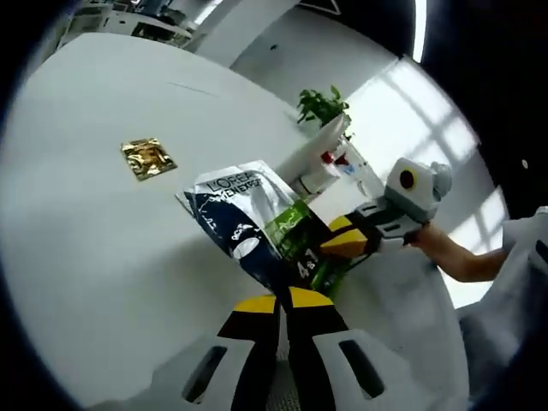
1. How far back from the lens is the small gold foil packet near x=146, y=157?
The estimated depth of the small gold foil packet near x=146, y=157 from the camera is 0.18 metres.
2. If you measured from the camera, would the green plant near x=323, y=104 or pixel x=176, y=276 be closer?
Of the green plant near x=323, y=104 and pixel x=176, y=276, the camera is closer to pixel x=176, y=276.
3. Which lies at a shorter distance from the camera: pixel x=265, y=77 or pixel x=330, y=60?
In the depth comparison of pixel x=265, y=77 and pixel x=330, y=60, the closer one is pixel x=330, y=60.
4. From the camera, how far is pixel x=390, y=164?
From where the picture was taken, pixel x=390, y=164 is about 2.06 metres away.
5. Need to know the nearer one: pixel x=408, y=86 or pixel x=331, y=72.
Between pixel x=408, y=86 and pixel x=331, y=72, the lens is nearest to pixel x=408, y=86.
